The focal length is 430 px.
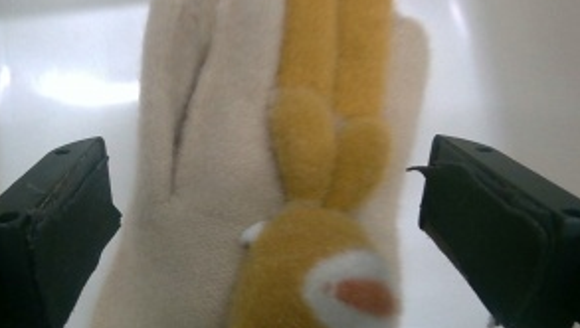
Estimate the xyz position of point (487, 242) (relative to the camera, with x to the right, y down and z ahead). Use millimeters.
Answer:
(37, 15, 86)

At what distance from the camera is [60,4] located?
0.520 feet

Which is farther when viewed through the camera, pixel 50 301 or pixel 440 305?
pixel 440 305

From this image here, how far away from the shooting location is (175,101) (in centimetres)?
10.1

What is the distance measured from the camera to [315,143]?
4.13 inches

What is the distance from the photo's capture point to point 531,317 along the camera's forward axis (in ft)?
0.255

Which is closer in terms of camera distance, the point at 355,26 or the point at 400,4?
the point at 355,26

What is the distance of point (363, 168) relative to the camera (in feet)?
0.367

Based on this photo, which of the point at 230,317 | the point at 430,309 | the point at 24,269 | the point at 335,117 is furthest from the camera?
the point at 430,309

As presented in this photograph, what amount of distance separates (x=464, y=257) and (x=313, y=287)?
0.107 ft

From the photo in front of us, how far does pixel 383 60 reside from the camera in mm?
126

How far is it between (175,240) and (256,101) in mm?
39

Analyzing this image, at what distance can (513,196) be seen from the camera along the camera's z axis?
0.081m

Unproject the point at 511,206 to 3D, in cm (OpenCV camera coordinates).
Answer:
(3.9, 0.8, 8.0)

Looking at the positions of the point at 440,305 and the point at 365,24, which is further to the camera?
the point at 440,305

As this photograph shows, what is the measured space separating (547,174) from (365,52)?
102mm

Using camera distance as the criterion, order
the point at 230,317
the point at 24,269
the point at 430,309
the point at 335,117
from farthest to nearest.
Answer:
1. the point at 430,309
2. the point at 335,117
3. the point at 230,317
4. the point at 24,269

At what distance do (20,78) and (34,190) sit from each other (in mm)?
103

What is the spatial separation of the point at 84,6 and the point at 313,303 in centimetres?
14.4

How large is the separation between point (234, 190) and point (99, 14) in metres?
0.107

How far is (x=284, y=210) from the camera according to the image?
101 mm

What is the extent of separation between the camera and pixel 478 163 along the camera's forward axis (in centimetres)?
9.1

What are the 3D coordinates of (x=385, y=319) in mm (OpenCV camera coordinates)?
(19, 31, 87)
